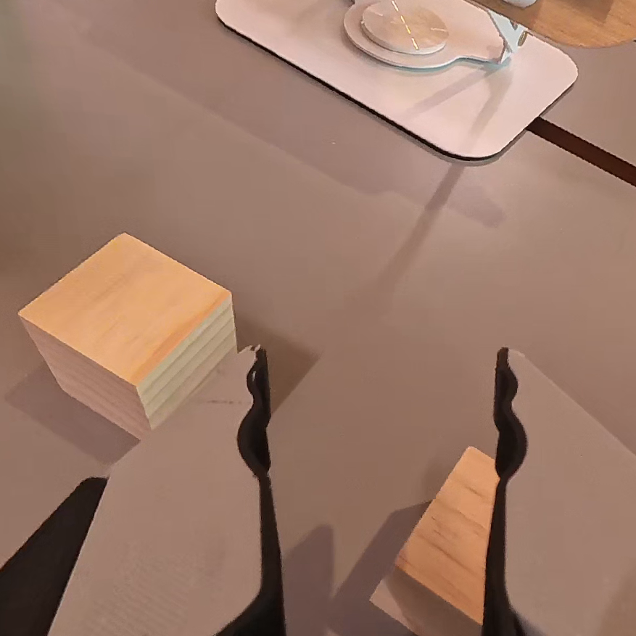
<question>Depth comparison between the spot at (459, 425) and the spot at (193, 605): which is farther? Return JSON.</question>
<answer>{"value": "spot at (459, 425)"}</answer>
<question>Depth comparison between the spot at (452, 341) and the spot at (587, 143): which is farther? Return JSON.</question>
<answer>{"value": "spot at (587, 143)"}</answer>
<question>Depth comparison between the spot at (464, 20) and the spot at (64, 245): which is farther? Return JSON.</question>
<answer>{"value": "spot at (464, 20)"}</answer>
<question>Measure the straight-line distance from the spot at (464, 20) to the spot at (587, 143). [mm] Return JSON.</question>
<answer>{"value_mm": 143}</answer>
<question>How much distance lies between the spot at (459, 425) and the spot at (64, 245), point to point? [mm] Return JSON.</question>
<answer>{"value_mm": 205}</answer>
